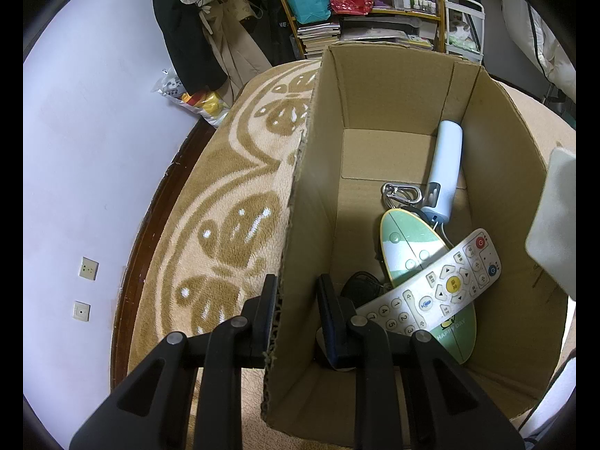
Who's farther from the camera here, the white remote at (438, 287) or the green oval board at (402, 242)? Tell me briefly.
Farther: the green oval board
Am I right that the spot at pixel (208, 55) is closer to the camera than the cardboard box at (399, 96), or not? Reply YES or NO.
NO.
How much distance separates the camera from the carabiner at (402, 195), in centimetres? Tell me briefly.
Somewhere near 17.9 cm.
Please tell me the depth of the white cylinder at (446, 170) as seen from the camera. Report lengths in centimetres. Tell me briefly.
It's roughly 15.1 cm from the lens.
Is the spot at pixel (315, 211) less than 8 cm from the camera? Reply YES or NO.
NO.
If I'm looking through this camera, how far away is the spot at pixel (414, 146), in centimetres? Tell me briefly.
Close to 19.5 cm.
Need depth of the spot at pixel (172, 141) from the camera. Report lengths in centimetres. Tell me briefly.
Approximately 92.2 cm.
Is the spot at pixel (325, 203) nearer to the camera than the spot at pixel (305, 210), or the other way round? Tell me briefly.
The spot at pixel (305, 210) is nearer the lens.
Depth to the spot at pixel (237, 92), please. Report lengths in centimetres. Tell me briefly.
About 86.8 cm.
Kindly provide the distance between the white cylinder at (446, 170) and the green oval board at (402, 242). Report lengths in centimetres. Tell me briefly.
Estimated: 8.2 cm.
